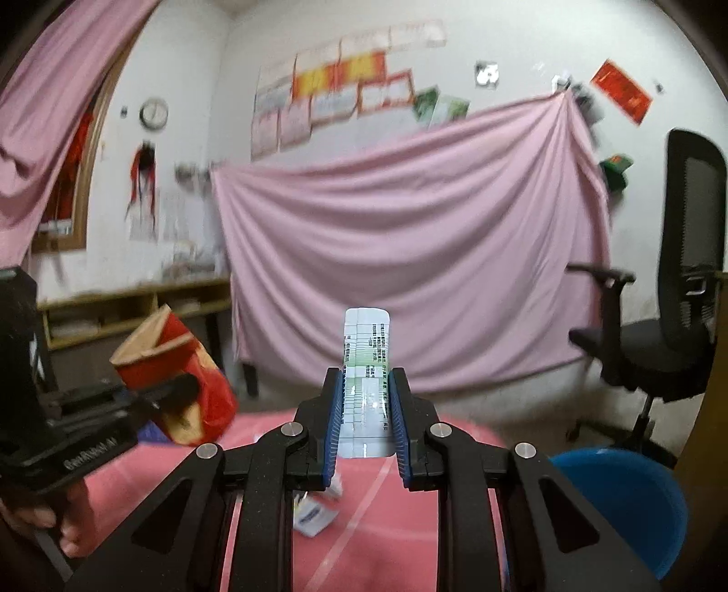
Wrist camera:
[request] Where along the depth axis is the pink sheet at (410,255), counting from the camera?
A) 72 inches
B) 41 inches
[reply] B
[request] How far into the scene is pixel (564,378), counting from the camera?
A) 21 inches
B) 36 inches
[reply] B
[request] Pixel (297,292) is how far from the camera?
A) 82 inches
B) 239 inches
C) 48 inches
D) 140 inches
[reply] C
